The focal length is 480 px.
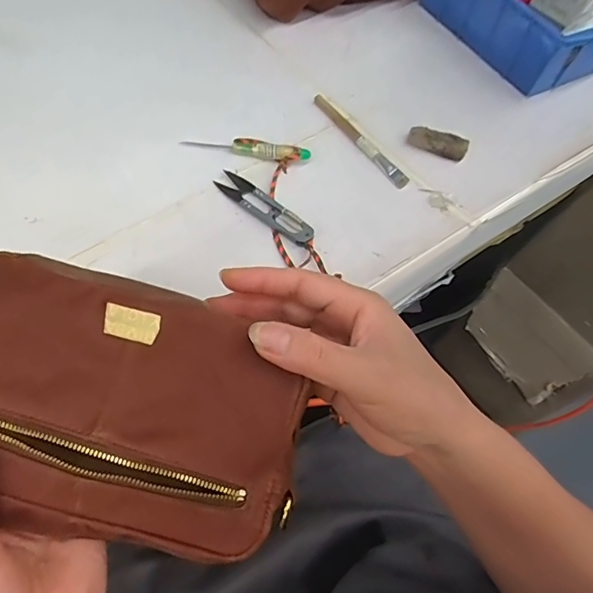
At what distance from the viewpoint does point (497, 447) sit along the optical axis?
0.262 meters

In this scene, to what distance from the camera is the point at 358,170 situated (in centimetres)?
44.3

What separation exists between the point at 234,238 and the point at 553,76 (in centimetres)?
35.7

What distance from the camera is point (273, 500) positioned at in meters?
0.231

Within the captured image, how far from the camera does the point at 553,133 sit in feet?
1.599

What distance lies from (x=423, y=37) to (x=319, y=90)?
0.152 m

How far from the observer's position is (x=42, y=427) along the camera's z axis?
0.694ft

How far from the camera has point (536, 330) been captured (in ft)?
2.873

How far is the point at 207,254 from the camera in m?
0.390

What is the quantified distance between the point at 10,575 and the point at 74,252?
0.776ft

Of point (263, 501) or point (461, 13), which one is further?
point (461, 13)

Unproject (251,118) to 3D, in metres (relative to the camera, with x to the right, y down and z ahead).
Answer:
(-0.045, -0.174, 0.479)

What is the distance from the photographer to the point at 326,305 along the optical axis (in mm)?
267

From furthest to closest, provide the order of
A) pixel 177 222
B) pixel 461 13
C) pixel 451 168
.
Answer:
pixel 461 13 > pixel 451 168 > pixel 177 222

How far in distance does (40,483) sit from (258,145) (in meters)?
0.325

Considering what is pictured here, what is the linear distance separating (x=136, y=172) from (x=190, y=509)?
0.310 m

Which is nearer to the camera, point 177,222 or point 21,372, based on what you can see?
point 21,372

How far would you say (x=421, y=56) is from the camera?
0.536 metres

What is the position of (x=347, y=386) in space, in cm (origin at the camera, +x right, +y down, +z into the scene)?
(2.4, 4.4, 23.3)

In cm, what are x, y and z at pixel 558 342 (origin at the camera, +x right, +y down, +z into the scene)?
(43.9, 7.9, 85.5)

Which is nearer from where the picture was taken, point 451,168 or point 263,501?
point 263,501

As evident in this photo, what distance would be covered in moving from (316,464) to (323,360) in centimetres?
29.7

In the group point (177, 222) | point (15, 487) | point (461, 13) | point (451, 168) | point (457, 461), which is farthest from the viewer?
point (461, 13)
